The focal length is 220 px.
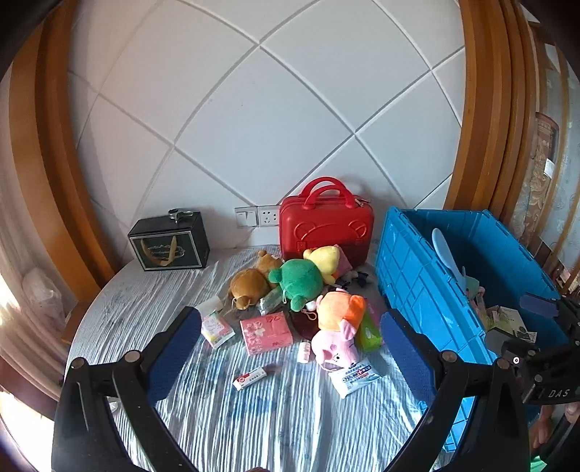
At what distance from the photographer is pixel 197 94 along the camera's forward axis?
18.37 inches

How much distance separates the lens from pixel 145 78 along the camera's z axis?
394 mm

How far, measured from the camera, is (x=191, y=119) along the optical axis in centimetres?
51.0

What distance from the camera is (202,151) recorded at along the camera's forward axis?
572 mm

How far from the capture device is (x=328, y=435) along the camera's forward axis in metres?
0.272

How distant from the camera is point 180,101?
0.470 meters

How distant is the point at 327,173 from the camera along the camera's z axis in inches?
25.05

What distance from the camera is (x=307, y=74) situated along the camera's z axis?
45.8cm
